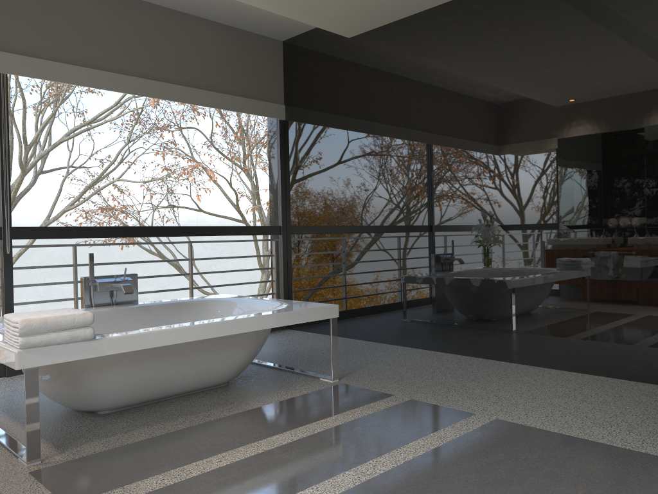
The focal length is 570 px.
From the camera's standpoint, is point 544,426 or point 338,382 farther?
point 338,382

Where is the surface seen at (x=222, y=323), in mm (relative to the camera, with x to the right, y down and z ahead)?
(-586, 451, 3137)

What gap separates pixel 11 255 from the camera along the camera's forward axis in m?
4.12

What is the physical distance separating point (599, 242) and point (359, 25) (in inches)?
106

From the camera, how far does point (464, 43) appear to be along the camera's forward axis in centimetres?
440

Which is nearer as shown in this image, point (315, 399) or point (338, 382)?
point (315, 399)

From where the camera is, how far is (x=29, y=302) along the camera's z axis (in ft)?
22.4

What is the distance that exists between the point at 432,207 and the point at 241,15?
8.20 ft

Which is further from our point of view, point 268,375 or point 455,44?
point 455,44

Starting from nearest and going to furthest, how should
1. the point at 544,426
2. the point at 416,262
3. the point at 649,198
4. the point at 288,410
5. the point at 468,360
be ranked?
1. the point at 544,426
2. the point at 288,410
3. the point at 649,198
4. the point at 468,360
5. the point at 416,262

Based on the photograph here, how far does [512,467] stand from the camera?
7.60ft

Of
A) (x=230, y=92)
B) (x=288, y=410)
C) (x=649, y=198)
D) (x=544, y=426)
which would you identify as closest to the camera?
(x=544, y=426)

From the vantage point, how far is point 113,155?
629cm

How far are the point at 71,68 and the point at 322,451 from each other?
354 cm

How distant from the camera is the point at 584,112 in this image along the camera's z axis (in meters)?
3.76

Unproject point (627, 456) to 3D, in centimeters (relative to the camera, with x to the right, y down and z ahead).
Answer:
(126, 90, 240)

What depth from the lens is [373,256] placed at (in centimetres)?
511

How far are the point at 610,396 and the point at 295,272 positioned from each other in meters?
3.29

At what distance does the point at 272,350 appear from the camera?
4.84 metres

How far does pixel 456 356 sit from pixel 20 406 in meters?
3.03

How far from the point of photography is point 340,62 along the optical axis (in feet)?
17.5

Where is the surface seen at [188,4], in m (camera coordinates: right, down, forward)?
(-1.22, -2.06, 4.96)

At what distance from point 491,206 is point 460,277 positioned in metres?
0.61
